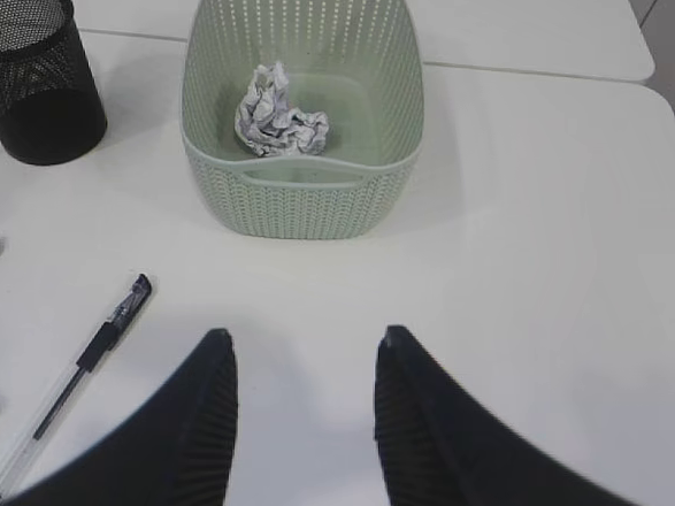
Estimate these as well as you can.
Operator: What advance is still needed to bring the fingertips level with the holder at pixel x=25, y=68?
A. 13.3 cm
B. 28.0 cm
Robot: B.
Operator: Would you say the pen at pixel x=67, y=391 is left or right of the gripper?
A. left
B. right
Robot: A.
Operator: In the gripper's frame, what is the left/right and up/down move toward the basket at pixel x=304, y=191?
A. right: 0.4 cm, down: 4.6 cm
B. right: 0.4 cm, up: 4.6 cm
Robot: A.
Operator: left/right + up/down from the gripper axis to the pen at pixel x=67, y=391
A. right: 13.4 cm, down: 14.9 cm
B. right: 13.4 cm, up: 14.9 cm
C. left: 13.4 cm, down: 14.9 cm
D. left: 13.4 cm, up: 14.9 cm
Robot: C.
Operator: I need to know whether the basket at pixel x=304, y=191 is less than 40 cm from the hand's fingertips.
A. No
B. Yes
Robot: B.
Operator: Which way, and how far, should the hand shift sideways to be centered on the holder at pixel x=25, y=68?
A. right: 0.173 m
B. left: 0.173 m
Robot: B.
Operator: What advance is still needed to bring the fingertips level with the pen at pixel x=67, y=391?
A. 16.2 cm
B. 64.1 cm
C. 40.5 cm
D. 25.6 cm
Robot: A.
